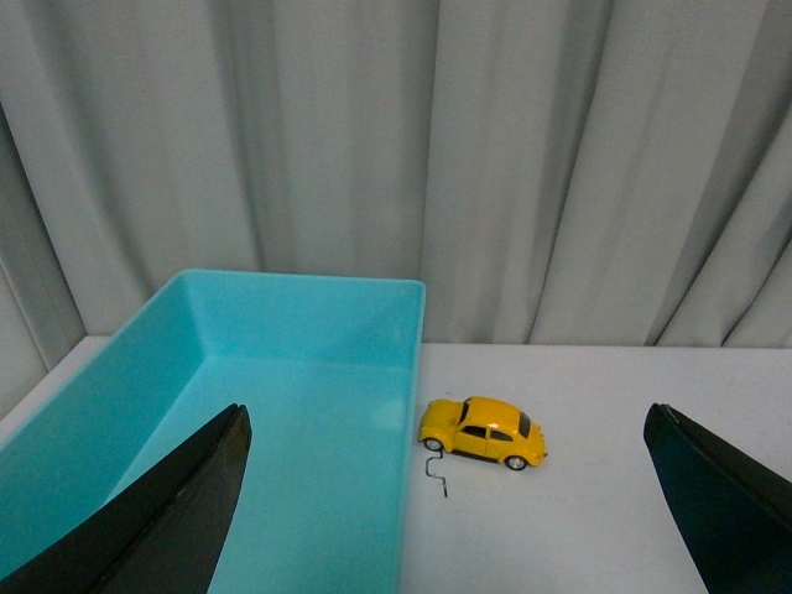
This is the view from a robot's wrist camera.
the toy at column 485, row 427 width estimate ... 0.048 metres
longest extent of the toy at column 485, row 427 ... 0.101 metres
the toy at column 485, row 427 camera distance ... 0.394 metres
